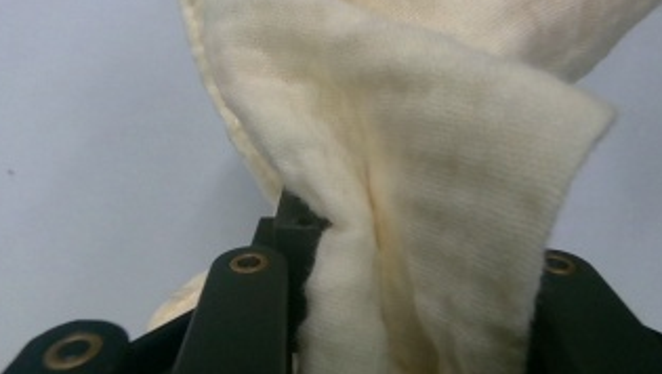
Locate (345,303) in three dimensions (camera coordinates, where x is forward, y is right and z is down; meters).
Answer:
(0.078, 0.003, 0.020)

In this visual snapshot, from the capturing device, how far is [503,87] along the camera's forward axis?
0.210ft

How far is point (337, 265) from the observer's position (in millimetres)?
81

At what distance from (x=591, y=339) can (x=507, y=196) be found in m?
0.022

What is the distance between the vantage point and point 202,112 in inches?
7.81

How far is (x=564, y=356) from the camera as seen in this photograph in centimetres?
5.8

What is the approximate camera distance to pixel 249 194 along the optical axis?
18.6 centimetres

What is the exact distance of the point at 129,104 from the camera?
7.86 inches

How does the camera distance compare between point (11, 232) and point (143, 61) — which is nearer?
point (11, 232)

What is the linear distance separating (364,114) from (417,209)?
1.9cm

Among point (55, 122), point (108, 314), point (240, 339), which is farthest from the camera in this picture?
point (55, 122)

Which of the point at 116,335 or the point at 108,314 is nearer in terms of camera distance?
the point at 116,335

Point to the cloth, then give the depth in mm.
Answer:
(406, 215), 76 mm

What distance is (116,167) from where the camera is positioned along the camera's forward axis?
0.190 metres

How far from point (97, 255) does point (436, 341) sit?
150mm

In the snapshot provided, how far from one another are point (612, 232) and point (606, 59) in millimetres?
83

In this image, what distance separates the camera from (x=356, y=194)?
8.4 centimetres

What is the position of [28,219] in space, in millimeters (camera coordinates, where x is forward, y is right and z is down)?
(183, -120, 13)
